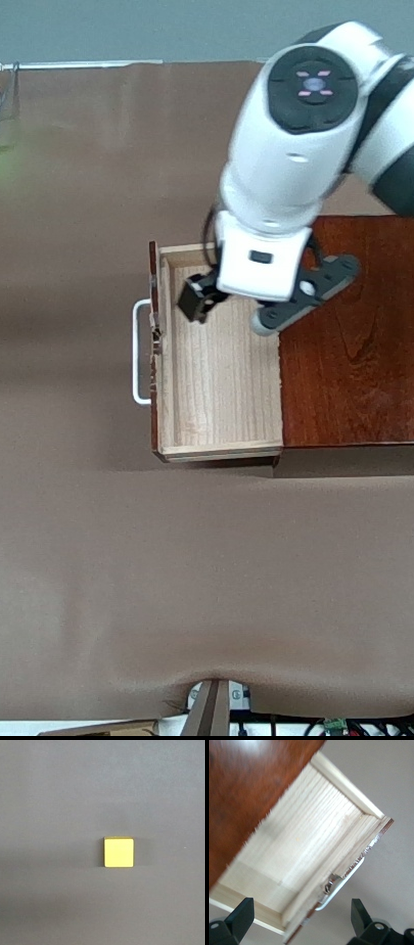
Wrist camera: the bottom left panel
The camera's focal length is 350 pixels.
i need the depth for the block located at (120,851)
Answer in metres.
0.618 metres
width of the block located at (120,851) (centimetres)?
5.6 centimetres
